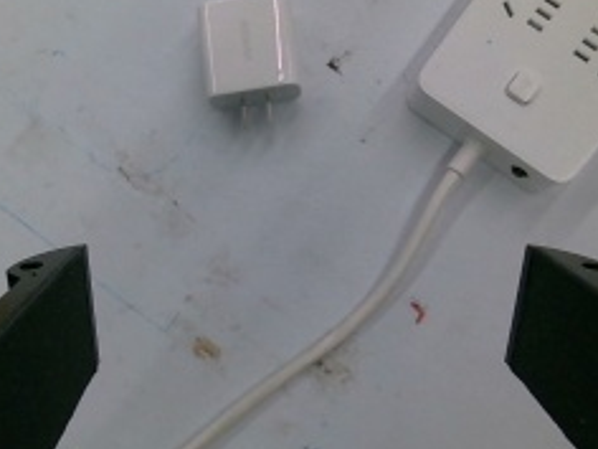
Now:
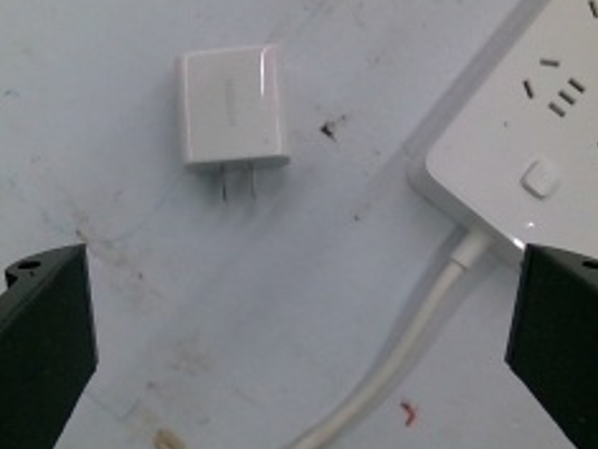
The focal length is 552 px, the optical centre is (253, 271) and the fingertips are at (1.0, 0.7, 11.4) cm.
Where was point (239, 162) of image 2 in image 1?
[257, 94]
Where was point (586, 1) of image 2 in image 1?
out of view
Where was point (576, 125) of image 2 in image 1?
[553, 37]
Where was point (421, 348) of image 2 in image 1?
[427, 253]
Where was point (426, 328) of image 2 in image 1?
[430, 233]
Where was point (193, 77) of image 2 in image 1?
[213, 21]
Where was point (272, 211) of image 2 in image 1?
[288, 139]
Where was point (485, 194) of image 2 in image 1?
[474, 105]
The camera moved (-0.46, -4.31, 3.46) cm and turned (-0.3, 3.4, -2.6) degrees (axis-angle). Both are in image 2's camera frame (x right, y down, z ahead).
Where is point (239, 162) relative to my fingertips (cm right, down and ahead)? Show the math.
Same point in image 1: (257, 94)
Lens distortion: small
Corrected for the turn = (257, 94) rotated by (0.3, -3.4, 2.6) degrees = (232, 90)
Disparity in y = 90 − 162 = -72 px
Pixels from centre = 90 − 271 = -181 px
Depth = (focal length × move down − pixels from centre × move ahead) / disparity = (552 × (-4.31) − (-181) × 3.46) / (-72) = (-2379.12 − (-626.26)) / (-72) = -1752.86 / (-72) = 24.3 cm
Right of the camera = (x − centre x) × depth / focal length = (239 − 253) × 24.3 / 552 = -0.6 cm
Down from the camera = (y − centre y) × depth / focal length = (162 − 271) × 24.3 / 552 = -4.8 cm
From the fingertips = (right, down, depth) − fingertips = (-0.6, -4.8, 24.3) − (1.0, 0.7, 11.4) = (-1.6, -5.5, 12.9) cm
If I closed now, would that point be between the fingertips? no
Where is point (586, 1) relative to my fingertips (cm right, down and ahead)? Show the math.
Same point in image 1: out of view, so can't triangulate
Depth ≈ 22.7 cm
Right of the camera ≈ 13.8 cm
Down from the camera ≈ -11.3 cm
From the fingertips = (right, down, depth) − fingertips = (13.8, -11.3, 22.7) − (1.0, 0.7, 11.4) = (12.8, -12.0, 11.3) cm
If I closed now, would that point be between the fingertips? no
